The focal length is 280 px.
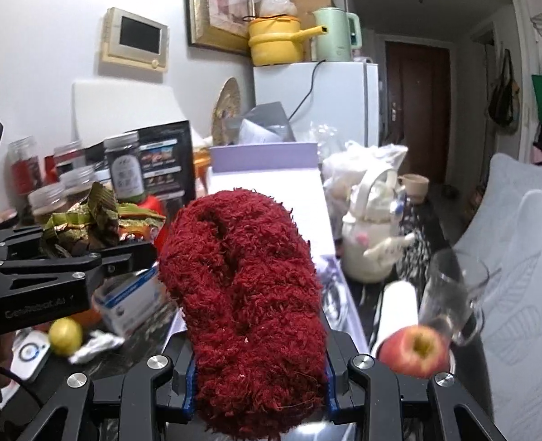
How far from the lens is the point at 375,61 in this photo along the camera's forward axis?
314.2 centimetres

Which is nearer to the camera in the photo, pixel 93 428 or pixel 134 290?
pixel 93 428

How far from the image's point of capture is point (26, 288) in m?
0.08

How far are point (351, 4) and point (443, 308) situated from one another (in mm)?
1971

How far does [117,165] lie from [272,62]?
0.86 metres

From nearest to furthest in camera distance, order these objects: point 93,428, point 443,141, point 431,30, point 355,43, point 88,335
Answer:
1. point 93,428
2. point 88,335
3. point 355,43
4. point 431,30
5. point 443,141

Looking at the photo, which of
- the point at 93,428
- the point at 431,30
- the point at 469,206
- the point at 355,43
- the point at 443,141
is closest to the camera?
the point at 93,428

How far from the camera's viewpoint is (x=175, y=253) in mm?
100

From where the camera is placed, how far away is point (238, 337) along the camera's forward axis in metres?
0.08

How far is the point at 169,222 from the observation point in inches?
20.52

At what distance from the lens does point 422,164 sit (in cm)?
340.4

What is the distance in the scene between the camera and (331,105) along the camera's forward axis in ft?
3.32

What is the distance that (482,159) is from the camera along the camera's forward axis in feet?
7.59

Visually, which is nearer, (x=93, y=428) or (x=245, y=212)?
(x=93, y=428)

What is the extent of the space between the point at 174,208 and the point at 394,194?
0.40m

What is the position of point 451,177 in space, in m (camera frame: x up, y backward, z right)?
(0.596, -3.153, 2.424)

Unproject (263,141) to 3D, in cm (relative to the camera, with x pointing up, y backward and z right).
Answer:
(19.0, -65.2, -1.8)

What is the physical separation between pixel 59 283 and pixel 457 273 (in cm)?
42.1

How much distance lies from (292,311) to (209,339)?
2.8cm

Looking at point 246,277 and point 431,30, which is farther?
point 431,30

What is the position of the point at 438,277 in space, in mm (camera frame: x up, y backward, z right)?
(-65, -285, 202)

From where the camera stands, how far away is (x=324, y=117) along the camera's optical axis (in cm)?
103.9

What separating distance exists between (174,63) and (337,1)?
1253 millimetres
